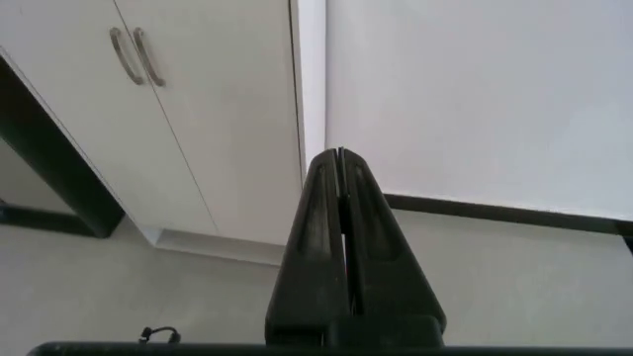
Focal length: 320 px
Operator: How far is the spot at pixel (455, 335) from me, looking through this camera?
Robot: About 947mm.
